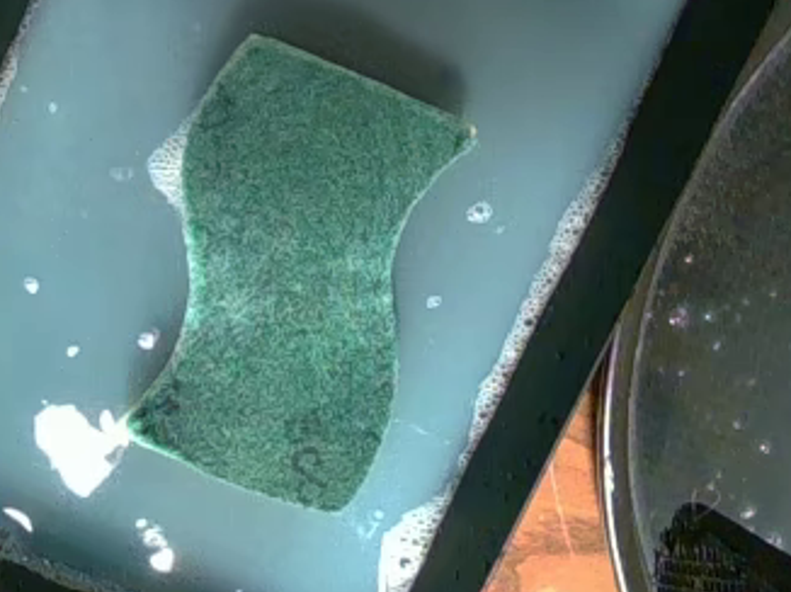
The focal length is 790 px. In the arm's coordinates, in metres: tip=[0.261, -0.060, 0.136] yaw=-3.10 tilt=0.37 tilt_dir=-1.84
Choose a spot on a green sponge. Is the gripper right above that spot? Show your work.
Green sponge: pixel (314, 156)
Spot straight below the gripper: (268, 336)
Error right in the picture ≈ 0.013 m
Error up in the picture ≈ 0.050 m
Picture right, in the arm's axes = (cos(yaw), sin(yaw)) = (cos(-3.10), sin(-3.10)) = (-0.999, -0.042)
Picture up, in the arm's axes = (-sin(yaw), cos(yaw)) = (0.042, -0.999)
Move = error right · picture right + error up · picture up = 0.013 · (-0.999, -0.042) + 0.050 · (0.042, -0.999) = (-0.011, -0.050) m
Target = tip + move = (0.261, -0.060) + (-0.011, -0.050) = (0.250, -0.110) m
Distance to move = √((-0.011)² + (-0.050)²) = 0.051 m
Lined up (within 0.02 m)? 0.051 ≥ 0.02, so no
